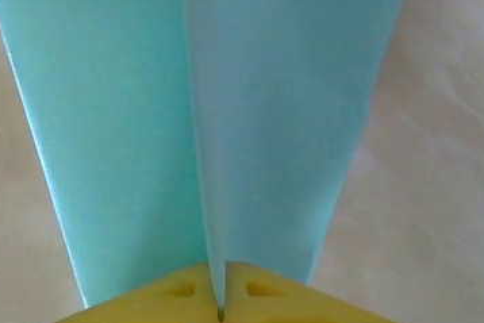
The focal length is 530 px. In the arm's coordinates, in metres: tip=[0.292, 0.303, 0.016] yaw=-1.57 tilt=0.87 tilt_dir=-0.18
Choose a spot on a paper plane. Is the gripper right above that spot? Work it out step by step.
Paper plane: pixel (258, 30)
Going straight down, the gripper lands at: (213, 292)
Error right in the picture ≈ 0.010 m
Error up in the picture ≈ 0.054 m
Picture right, in the arm's axes = (cos(yaw), sin(yaw)) = (cos(-1.57), sin(-1.57)) = (0.001, -1.000)
Picture up, in the arm's axes = (-sin(yaw), cos(yaw)) = (1.000, 0.001)
Move = error right × picture right + error up × picture up = 0.010 × (0.001, -1.000) + 0.054 × (1.000, 0.001) = (0.054, -0.010) m
New position = tip + move = (0.292, 0.303) + (0.054, -0.010) = (0.346, 0.293) m
Length of the move = √(0.054² + (-0.010)²) = 0.055 m
Lined up (within 0.02 m)? 0.055 ≥ 0.02, so no
